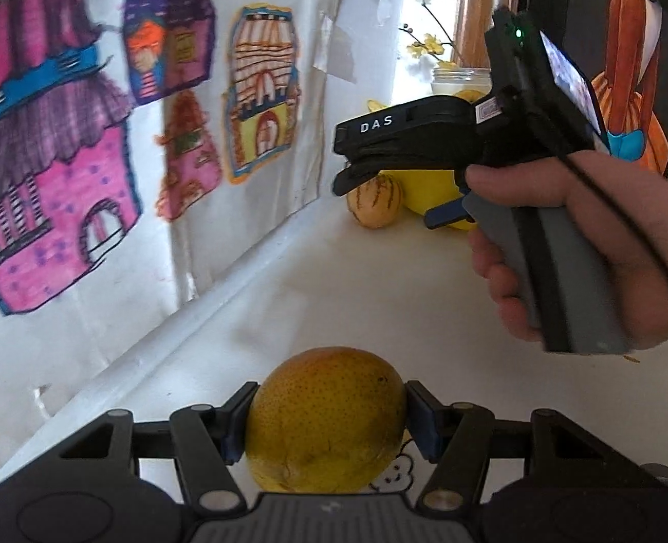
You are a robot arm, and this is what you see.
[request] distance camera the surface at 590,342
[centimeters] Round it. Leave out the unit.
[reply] 14
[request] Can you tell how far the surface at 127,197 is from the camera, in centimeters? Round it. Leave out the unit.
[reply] 14
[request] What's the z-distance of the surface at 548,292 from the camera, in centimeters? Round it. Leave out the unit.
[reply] 16
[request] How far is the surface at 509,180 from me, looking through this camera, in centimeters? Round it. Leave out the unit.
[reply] 17
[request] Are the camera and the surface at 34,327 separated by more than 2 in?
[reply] Yes
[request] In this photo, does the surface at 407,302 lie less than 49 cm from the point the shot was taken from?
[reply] Yes
